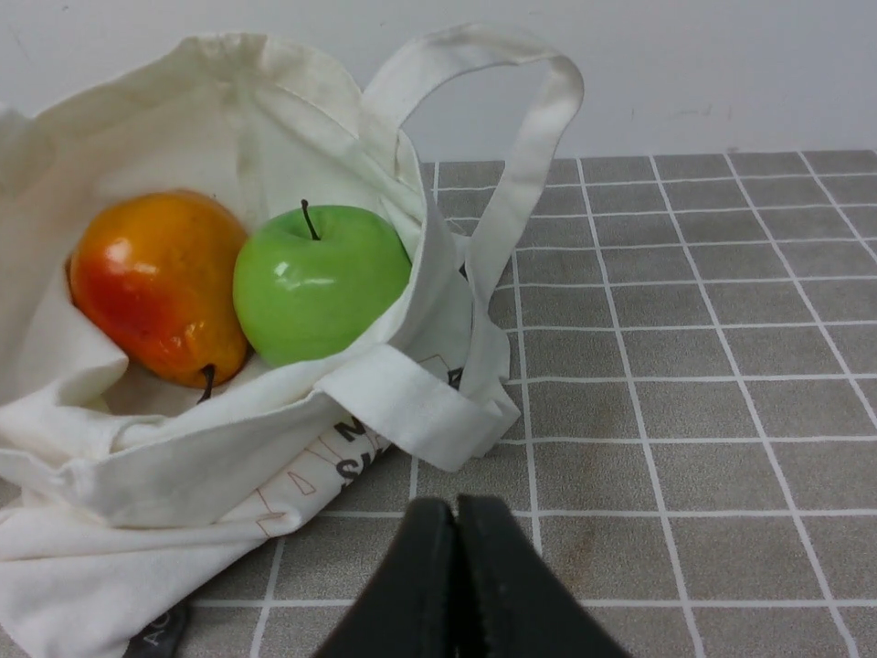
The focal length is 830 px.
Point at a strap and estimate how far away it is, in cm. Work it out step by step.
Pixel: (385, 389)
Opposite edges: (388, 439), (427, 372)
Size in the image = √((427 − 388)² + (439 − 372)²) = 78 px
Real size ≈ 2.5 cm
Depth = focal length × real size / size in the image = 830 × 2.5 / 78 = 26.6 cm
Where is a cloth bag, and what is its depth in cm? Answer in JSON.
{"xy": [165, 481], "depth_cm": 27.7}
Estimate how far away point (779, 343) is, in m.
0.400
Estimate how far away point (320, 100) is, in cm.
35.7
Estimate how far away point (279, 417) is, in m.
0.277
